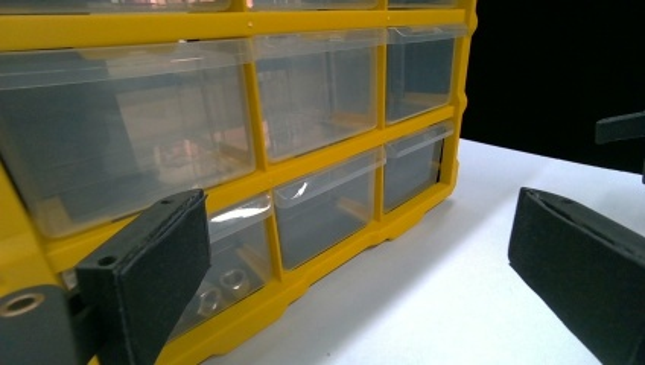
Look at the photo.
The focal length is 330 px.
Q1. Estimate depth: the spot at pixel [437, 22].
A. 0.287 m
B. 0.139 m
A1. A. 0.287 m

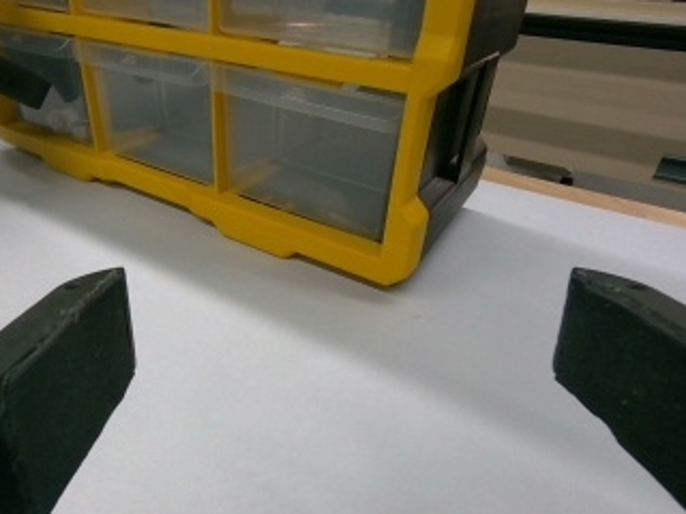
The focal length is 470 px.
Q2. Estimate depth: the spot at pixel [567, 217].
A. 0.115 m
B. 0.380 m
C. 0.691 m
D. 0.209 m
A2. B. 0.380 m

